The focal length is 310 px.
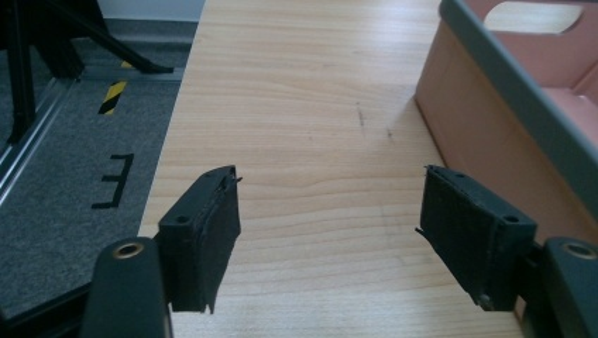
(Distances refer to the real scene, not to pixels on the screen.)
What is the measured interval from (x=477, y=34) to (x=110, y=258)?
205 mm

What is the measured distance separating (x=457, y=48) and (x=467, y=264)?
0.555 ft

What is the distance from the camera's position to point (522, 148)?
150 mm

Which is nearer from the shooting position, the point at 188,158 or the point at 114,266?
the point at 114,266

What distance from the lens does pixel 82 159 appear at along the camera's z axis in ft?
3.045

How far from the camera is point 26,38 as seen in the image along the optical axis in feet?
3.161

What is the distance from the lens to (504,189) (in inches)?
6.53

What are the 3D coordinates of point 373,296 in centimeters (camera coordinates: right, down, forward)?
(4.0, 6.9, 16.5)

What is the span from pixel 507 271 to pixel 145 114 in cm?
117.4

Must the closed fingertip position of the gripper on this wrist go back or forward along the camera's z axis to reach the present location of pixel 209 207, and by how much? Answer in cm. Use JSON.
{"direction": "back", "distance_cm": 3.6}

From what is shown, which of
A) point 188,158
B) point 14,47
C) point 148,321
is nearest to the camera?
point 148,321

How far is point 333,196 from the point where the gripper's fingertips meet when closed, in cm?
9.1

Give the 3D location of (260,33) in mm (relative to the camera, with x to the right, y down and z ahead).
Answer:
(-42, -147, 328)

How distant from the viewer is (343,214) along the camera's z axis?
0.641ft

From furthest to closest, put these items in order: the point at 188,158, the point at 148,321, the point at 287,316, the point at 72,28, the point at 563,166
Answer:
1. the point at 72,28
2. the point at 188,158
3. the point at 287,316
4. the point at 563,166
5. the point at 148,321

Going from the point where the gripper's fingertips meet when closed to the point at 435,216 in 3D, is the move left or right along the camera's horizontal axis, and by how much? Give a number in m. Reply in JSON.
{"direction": "right", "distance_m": 0.034}

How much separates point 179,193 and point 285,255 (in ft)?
0.263

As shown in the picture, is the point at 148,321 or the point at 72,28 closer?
the point at 148,321

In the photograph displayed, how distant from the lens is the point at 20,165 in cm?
90.3

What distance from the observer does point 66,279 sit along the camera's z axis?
0.717m

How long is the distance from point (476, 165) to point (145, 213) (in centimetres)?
20.6

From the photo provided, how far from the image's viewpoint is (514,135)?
155 millimetres

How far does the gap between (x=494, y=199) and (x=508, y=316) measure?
127 millimetres

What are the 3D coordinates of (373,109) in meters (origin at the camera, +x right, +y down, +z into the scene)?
(0.063, -0.052, 0.263)

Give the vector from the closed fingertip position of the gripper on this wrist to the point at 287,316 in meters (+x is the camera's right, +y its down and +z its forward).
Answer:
(-0.016, 0.068, 0.042)

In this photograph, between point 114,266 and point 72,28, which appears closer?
point 114,266

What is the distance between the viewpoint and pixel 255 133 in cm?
23.5
